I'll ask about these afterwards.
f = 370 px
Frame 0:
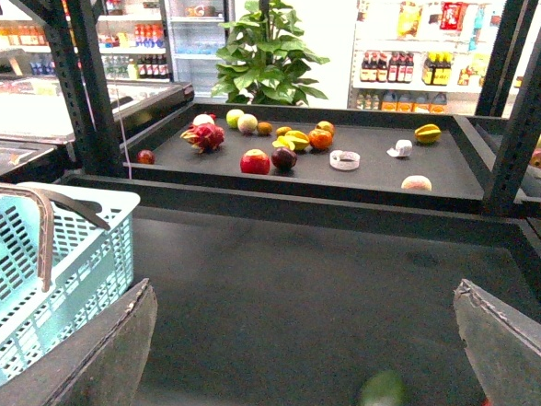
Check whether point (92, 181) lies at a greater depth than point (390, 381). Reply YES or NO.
YES

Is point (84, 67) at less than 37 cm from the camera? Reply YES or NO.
NO

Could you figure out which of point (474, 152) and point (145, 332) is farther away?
point (474, 152)

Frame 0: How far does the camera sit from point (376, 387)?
49.2 cm

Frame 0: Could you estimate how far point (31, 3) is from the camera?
77.8 cm

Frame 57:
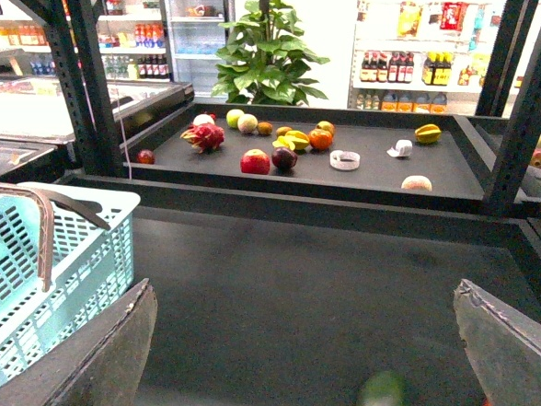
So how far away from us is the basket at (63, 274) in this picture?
47.0 cm

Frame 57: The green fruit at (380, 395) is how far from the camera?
48.1 cm

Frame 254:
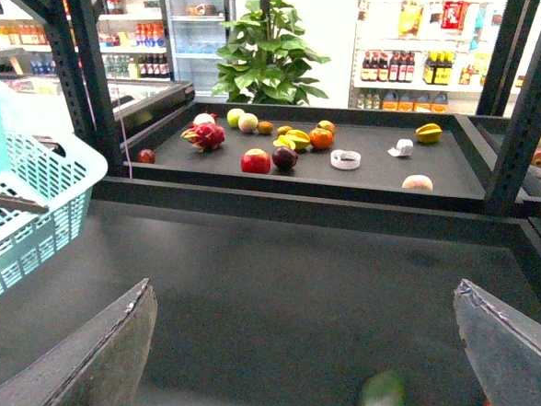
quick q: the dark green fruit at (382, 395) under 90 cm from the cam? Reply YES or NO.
YES

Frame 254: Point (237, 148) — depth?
133.6 cm

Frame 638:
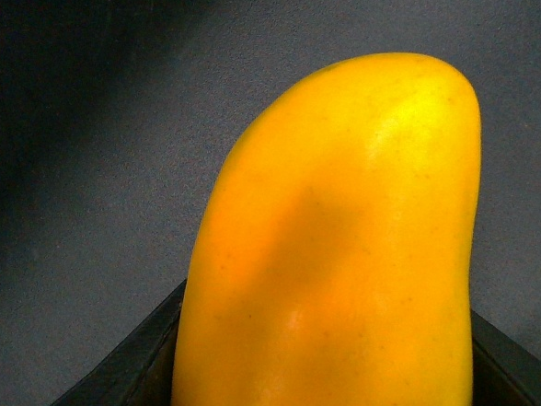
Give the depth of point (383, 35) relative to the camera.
12.1 cm

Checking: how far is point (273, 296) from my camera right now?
6.2 cm

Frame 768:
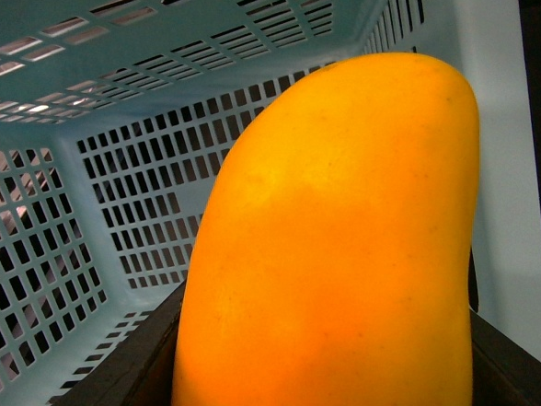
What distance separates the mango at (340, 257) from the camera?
6.3 cm

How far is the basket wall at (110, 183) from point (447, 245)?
35.7 cm

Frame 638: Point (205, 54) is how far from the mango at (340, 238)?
9.3 cm

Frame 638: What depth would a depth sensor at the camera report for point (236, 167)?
7.2 cm

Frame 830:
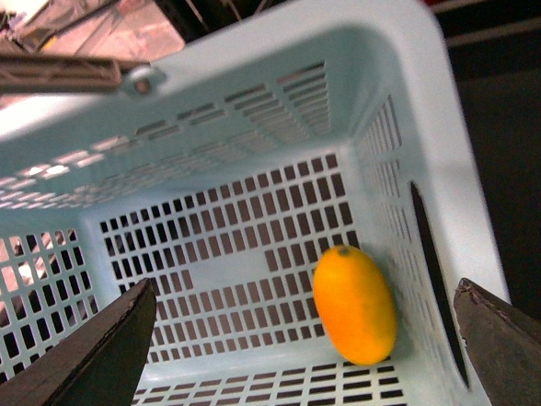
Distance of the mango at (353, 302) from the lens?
30.2 cm

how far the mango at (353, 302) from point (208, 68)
22.3 cm

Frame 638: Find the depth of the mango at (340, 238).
6.2 cm

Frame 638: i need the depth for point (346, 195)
6.2 cm

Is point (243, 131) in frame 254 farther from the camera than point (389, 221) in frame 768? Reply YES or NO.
YES

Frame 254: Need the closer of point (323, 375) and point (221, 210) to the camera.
point (323, 375)

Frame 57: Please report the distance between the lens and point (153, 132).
134.8 cm

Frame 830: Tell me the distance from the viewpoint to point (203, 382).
39.1 cm

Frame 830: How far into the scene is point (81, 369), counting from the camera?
6.6 cm

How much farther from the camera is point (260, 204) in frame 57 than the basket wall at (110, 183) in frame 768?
54.3 cm

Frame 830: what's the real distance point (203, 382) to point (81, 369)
36.5 cm

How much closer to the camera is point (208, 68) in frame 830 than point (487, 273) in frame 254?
60.0 cm

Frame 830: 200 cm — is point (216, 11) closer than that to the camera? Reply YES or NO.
YES

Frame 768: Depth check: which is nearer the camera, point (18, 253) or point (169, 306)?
point (169, 306)

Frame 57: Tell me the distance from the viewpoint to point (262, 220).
93.0 cm

